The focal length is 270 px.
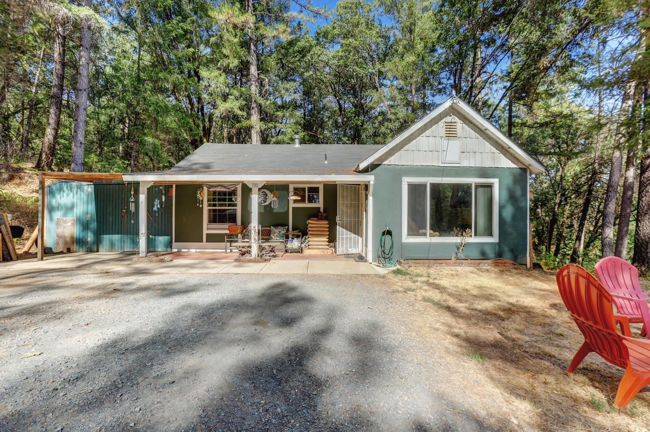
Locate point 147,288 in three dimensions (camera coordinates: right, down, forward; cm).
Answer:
(-335, 138, 509)

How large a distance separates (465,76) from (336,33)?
29.7 ft

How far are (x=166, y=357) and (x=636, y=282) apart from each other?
5324 millimetres

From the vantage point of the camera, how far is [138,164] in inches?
728

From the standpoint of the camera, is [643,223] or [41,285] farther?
[643,223]

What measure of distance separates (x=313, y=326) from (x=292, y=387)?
4.11 ft

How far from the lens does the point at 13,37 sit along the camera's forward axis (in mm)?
5609

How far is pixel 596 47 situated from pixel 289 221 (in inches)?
436

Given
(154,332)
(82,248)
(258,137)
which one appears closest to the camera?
(154,332)

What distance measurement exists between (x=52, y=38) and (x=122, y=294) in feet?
48.2

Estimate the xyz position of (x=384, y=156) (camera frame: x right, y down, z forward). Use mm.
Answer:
(1623, -1635, 7398)

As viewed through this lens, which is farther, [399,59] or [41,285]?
[399,59]

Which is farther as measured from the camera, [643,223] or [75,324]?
[643,223]

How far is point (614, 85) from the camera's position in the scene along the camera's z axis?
4.31m

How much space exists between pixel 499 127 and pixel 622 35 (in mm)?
12844

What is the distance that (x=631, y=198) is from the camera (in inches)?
287

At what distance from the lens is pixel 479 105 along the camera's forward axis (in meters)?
14.4

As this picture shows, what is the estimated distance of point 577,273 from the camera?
7.77 feet

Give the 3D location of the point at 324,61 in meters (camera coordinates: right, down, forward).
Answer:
(-0.04, -10.25, 17.83)

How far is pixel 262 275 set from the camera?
6230mm

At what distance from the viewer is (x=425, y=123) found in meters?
7.48

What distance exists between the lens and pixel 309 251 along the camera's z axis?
8.96 meters

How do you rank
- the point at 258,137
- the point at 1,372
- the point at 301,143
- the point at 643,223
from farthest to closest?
the point at 301,143, the point at 258,137, the point at 643,223, the point at 1,372
